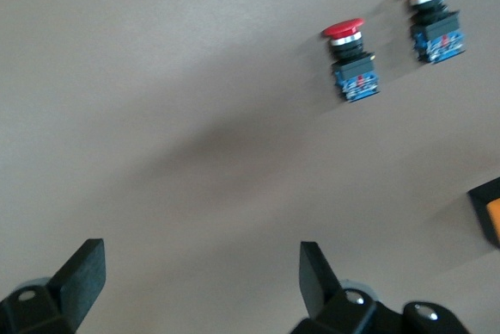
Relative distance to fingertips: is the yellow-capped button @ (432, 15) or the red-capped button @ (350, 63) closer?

red-capped button

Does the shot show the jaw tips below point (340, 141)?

yes

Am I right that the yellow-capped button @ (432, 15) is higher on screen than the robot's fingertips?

yes

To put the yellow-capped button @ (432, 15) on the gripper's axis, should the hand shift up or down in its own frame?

up

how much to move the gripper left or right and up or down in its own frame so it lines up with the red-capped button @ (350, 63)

13.5 cm right / 10.5 cm up

